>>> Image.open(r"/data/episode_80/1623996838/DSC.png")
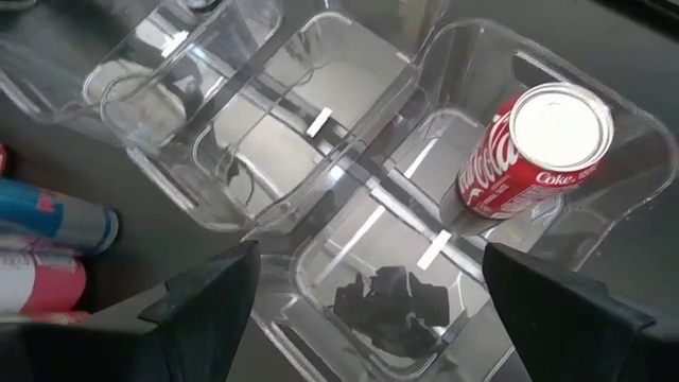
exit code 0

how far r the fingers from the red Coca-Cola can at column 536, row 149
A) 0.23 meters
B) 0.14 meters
B
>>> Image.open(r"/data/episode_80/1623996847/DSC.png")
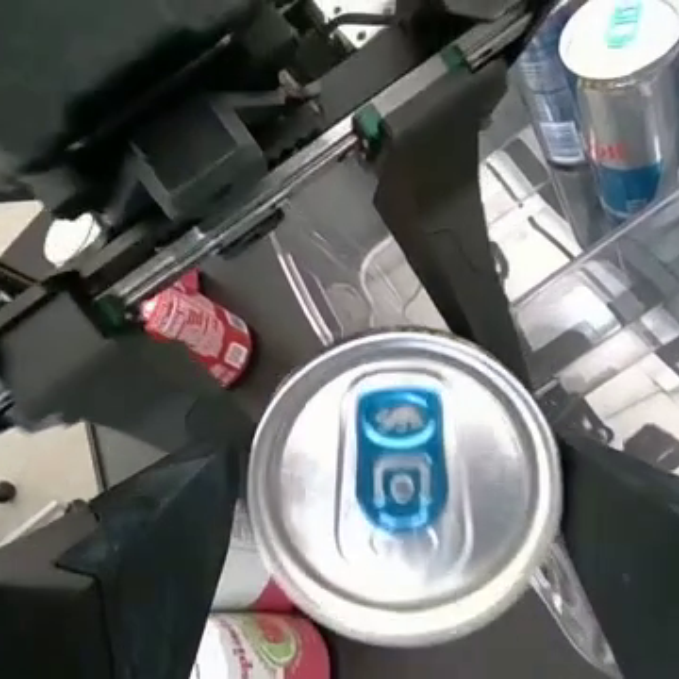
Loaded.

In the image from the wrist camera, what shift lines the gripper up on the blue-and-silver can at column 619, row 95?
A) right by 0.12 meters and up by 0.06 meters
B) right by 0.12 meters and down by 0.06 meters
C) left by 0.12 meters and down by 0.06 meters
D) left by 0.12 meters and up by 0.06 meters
A
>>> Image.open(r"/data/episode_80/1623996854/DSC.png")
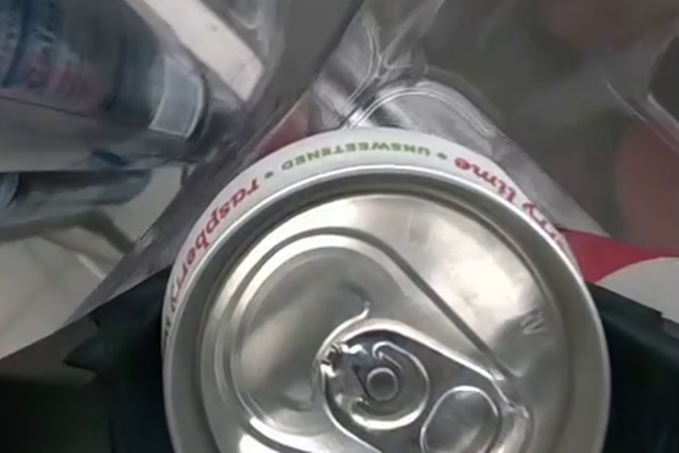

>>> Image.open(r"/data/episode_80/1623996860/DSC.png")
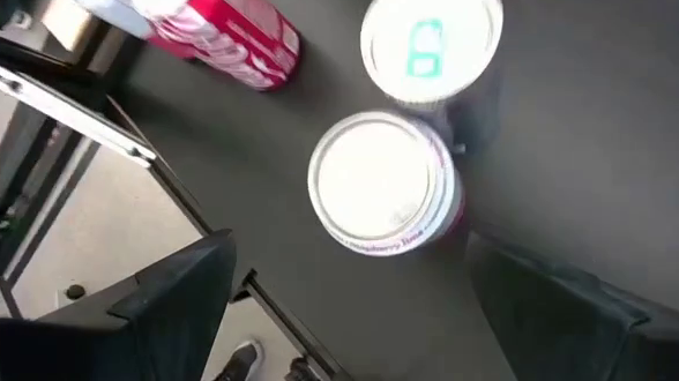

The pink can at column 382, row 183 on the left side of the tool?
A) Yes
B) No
B
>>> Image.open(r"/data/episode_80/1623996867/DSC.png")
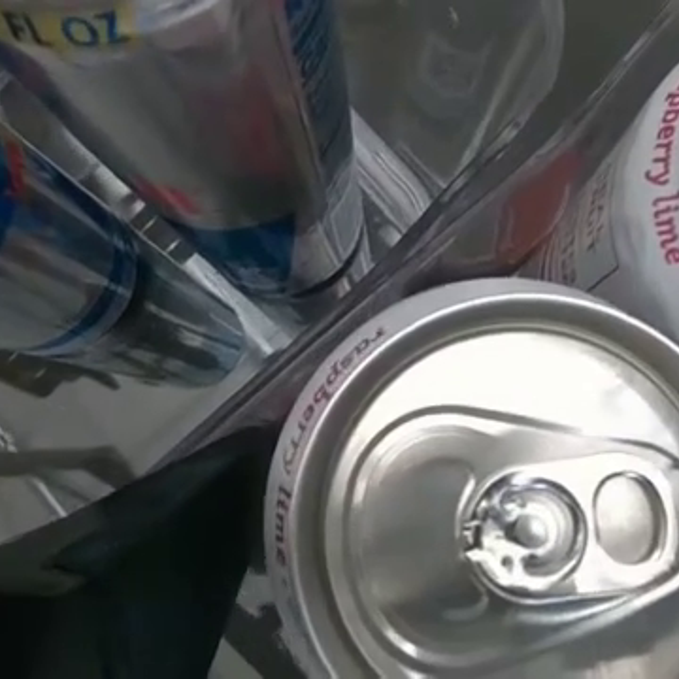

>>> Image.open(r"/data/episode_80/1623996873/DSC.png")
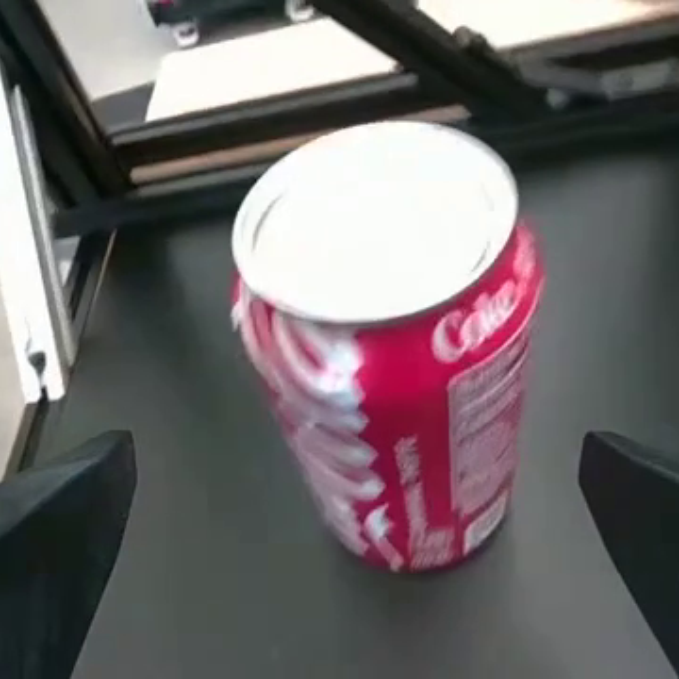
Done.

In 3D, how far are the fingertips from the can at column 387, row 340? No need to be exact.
0.02 meters
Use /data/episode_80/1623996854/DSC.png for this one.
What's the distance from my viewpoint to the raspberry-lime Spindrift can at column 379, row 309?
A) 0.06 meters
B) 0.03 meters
A
